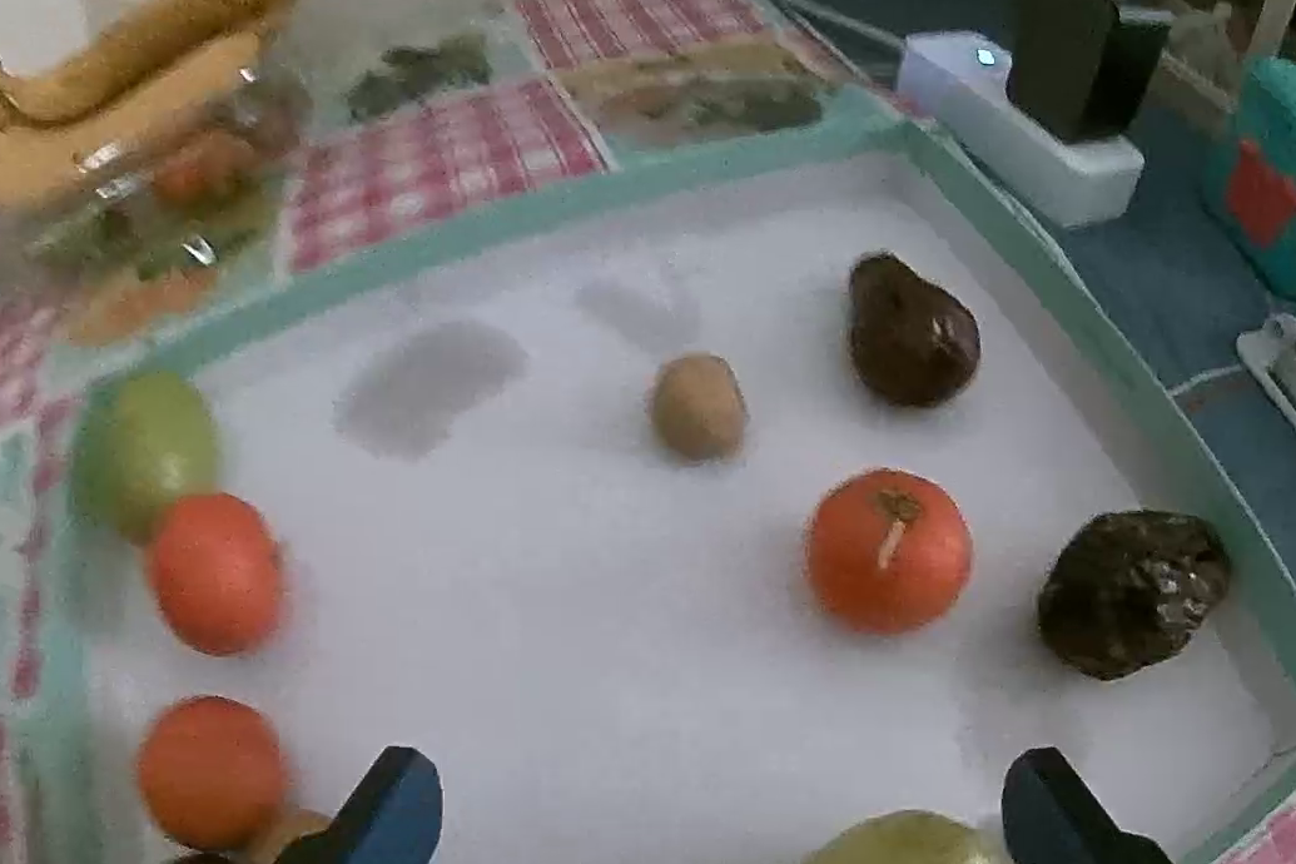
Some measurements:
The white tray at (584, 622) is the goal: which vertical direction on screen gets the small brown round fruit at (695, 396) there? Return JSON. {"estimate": "down"}
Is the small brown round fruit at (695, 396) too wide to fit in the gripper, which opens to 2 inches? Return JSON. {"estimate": false}
